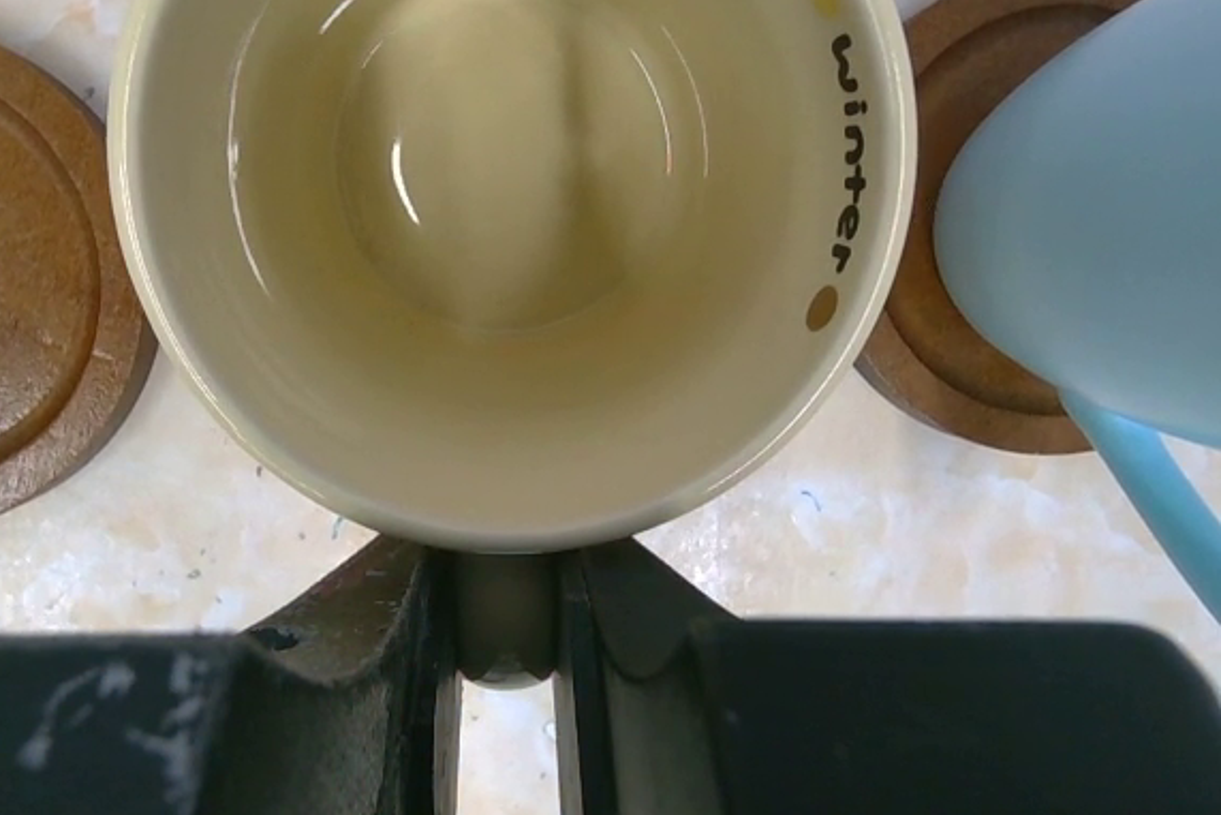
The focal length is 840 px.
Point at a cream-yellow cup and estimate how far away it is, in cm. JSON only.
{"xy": [509, 150], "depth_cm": 13.4}
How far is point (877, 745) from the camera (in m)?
0.031
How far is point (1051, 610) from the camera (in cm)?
20.5
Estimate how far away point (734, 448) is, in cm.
9.4
